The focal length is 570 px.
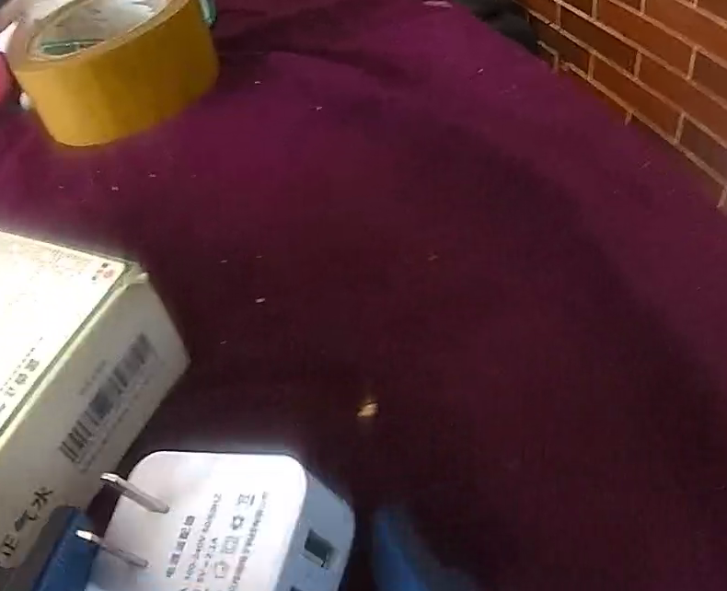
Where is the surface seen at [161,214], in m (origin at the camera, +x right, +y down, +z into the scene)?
(-0.075, -0.032, 0.203)

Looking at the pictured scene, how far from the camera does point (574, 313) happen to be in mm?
154

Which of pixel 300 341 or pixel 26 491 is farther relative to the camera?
pixel 300 341

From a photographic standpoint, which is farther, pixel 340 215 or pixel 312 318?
pixel 340 215

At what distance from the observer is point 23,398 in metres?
0.103

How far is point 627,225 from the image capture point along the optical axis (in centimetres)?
17.2

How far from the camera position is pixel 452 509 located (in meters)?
0.121

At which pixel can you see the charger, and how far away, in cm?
[233,569], 8.7 cm

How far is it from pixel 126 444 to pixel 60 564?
5.4 centimetres

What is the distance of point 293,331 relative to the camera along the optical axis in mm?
159

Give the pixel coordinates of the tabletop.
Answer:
[532,325]

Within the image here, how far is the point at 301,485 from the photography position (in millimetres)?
93

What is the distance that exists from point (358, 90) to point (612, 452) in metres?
0.180

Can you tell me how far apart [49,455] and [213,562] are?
51 mm

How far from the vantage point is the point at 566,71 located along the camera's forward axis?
873mm

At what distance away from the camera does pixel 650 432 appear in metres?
0.128

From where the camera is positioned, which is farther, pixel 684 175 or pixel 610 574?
pixel 684 175

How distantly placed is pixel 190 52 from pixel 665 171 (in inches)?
8.53

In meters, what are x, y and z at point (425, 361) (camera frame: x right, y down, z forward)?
(0.017, 0.017, 0.149)
